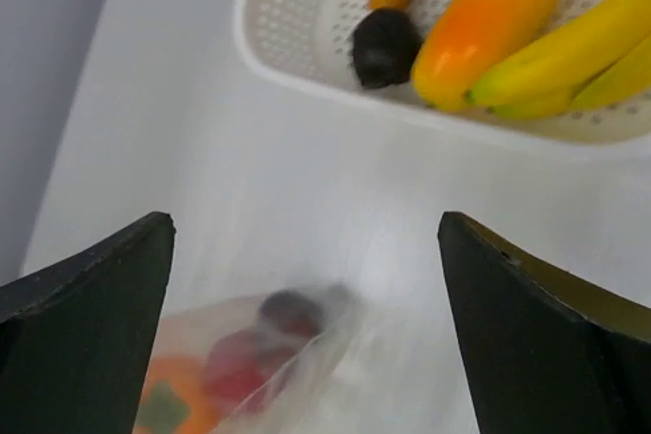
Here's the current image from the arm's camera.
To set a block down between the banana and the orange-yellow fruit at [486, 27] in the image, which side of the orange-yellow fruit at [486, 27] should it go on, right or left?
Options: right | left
right
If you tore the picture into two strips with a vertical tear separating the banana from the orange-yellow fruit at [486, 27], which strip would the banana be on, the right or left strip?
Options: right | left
right
